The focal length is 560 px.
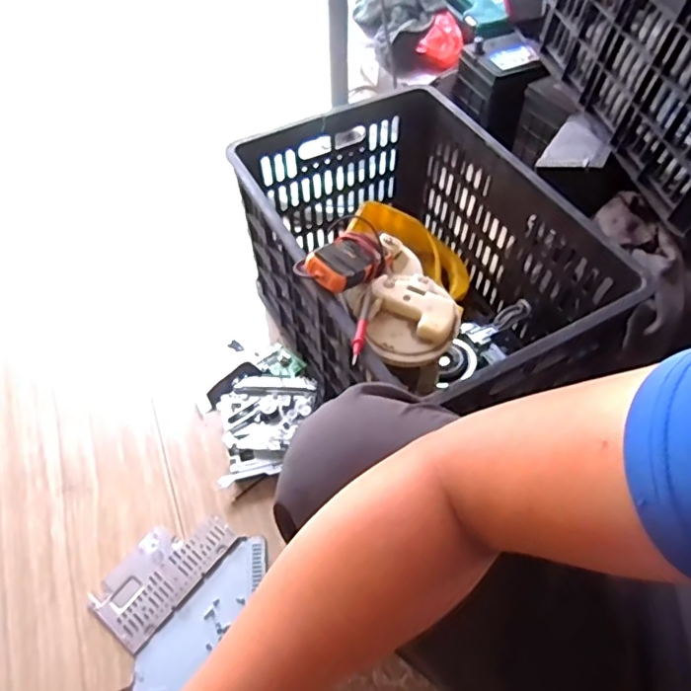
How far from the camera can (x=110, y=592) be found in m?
0.712

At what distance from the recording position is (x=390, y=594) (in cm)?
31.1

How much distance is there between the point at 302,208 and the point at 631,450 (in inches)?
30.39

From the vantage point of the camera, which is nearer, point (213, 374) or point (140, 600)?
point (140, 600)

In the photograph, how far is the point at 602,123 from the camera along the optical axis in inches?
34.95

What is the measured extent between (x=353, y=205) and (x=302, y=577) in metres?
0.768

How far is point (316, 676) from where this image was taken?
30.9cm

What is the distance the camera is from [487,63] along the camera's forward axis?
108.7cm

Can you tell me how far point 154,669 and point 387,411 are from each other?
478mm

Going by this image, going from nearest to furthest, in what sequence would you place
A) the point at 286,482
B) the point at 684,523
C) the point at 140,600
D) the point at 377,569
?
the point at 684,523, the point at 377,569, the point at 286,482, the point at 140,600

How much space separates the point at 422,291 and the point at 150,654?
54.2 centimetres

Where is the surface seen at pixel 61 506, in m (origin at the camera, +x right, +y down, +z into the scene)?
(-0.398, 0.226, 0.790)

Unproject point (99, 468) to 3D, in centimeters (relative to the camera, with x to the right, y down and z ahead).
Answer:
(-36.1, 18.0, 82.6)

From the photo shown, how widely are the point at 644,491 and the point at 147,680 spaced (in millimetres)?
648

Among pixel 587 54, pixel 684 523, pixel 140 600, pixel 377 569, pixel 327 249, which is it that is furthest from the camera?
pixel 587 54

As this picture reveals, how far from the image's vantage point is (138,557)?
28.84 inches

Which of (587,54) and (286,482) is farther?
(587,54)

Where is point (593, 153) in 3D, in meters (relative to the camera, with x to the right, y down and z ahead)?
(0.374, -0.289, 0.849)

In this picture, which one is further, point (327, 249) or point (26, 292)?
point (26, 292)

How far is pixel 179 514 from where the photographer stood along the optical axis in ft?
2.531

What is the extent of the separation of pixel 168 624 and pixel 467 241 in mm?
716

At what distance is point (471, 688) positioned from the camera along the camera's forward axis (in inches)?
16.38

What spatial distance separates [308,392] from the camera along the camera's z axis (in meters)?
0.831
